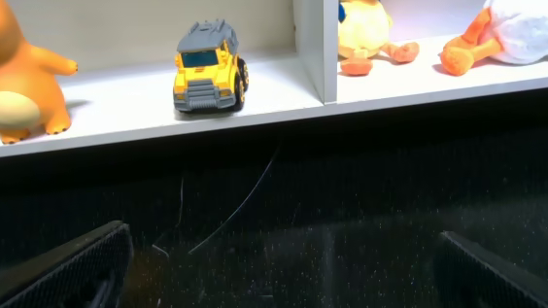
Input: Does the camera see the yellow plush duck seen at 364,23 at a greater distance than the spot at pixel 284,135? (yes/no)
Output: No
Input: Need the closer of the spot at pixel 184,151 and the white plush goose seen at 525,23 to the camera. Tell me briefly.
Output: the white plush goose seen at 525,23
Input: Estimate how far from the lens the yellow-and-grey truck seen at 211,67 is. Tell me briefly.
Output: Estimated at 29.0 centimetres.
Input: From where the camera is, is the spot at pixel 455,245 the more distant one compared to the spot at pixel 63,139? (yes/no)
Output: No
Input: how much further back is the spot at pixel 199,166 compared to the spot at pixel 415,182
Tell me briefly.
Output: Something like 5.5 centimetres.
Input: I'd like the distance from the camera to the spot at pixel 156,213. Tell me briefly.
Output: 32.6 centimetres, roughly.
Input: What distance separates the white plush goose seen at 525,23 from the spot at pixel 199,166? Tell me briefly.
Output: Straight line: 36.8 centimetres.
